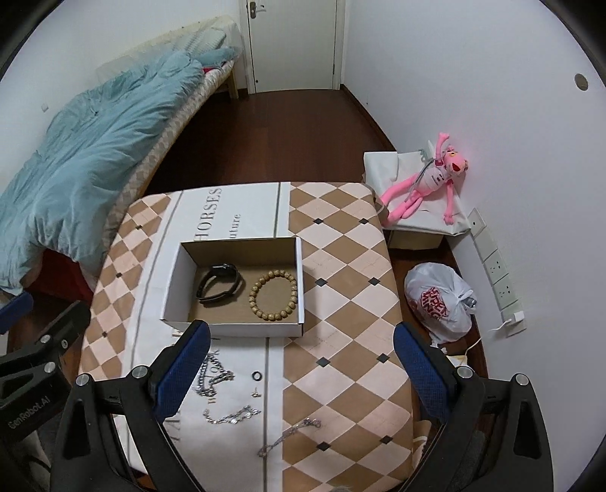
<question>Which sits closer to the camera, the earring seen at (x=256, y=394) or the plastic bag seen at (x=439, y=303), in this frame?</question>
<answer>the earring</answer>
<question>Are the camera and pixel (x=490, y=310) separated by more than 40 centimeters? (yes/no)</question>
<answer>yes</answer>
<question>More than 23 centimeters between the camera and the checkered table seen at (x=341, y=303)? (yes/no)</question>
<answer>yes</answer>
